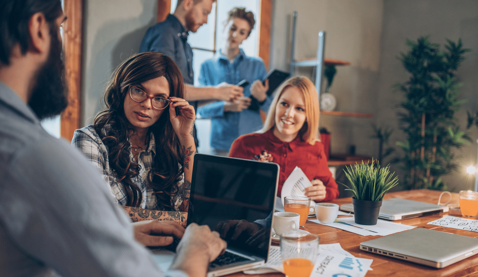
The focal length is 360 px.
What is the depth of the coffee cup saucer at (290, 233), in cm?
102.0
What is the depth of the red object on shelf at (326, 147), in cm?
355.1
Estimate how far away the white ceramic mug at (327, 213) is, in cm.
123.7
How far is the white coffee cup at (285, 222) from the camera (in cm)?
105.0
